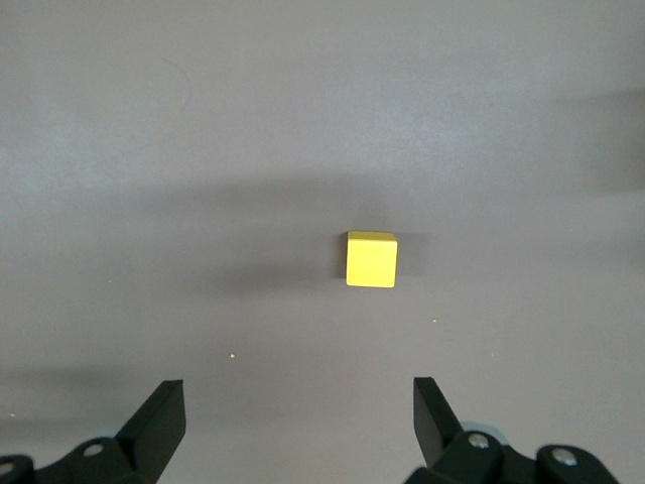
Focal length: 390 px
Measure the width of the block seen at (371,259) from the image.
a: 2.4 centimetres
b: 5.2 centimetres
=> b: 5.2 centimetres
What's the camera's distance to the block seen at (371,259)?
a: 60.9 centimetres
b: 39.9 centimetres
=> b: 39.9 centimetres
